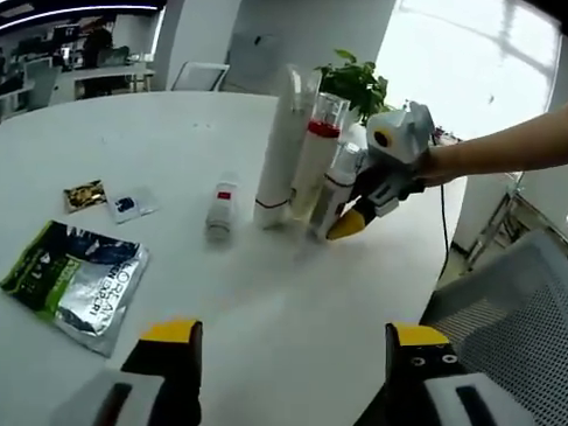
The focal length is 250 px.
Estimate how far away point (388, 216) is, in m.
0.42
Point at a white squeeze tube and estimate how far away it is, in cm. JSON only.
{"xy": [299, 86], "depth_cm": 21.4}
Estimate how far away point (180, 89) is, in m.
1.05
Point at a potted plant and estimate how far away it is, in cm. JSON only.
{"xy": [351, 81], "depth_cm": 85.4}
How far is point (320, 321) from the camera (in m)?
0.21
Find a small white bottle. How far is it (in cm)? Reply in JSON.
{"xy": [341, 174], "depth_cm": 25.9}
